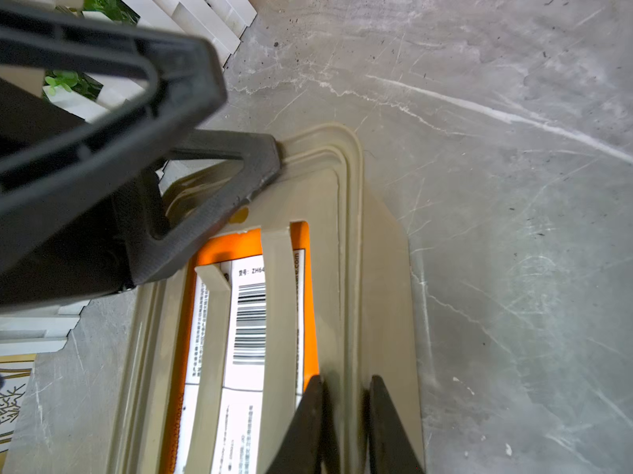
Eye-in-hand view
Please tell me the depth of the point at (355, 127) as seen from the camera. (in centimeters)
Close to 19.3 cm.
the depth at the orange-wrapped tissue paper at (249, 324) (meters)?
About 0.127 m.
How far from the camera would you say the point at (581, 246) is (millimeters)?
Roughly 115 mm.
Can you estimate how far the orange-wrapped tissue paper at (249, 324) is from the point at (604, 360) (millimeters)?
They're about 157 mm apart.
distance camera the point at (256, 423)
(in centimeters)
About 11.6 cm from the camera.
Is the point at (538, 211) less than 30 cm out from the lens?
yes
